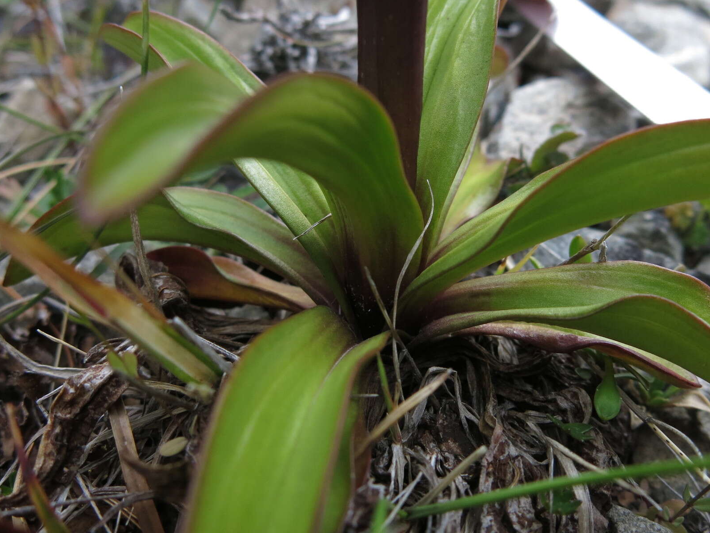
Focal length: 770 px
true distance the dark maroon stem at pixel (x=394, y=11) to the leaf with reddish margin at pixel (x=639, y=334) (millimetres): 73
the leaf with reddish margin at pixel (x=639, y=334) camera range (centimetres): 13.8
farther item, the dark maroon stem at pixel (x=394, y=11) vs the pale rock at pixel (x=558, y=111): pale rock
